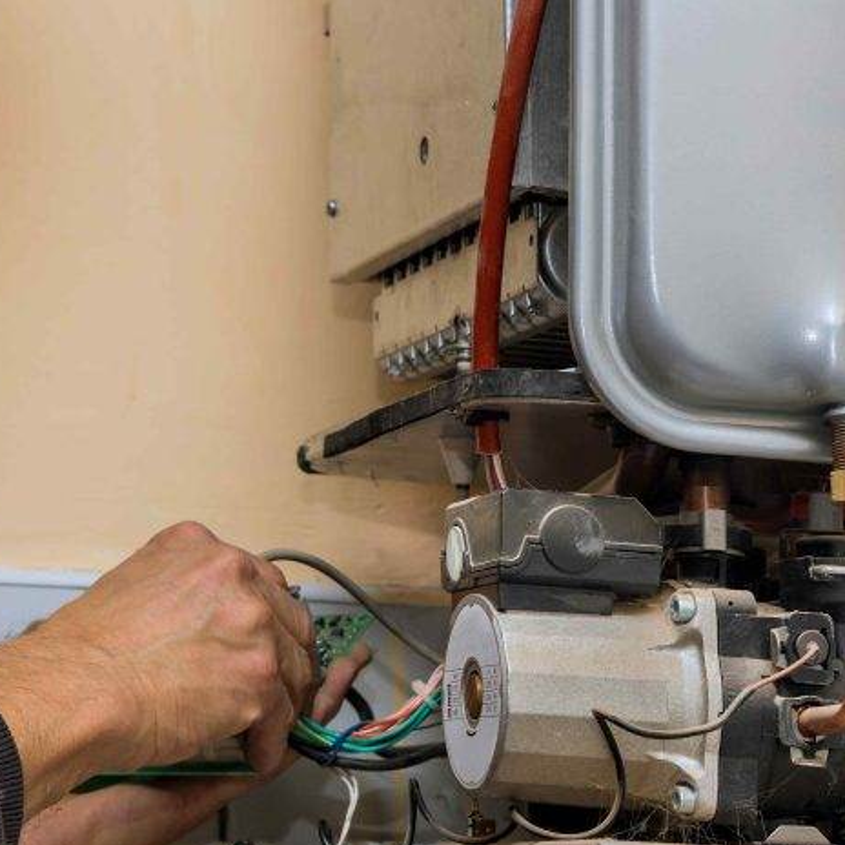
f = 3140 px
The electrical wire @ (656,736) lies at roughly 125.7 centimeters from the camera.
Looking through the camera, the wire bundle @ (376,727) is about 142.5 centimeters away.
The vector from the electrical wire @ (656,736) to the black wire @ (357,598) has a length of 35.5 centimeters.
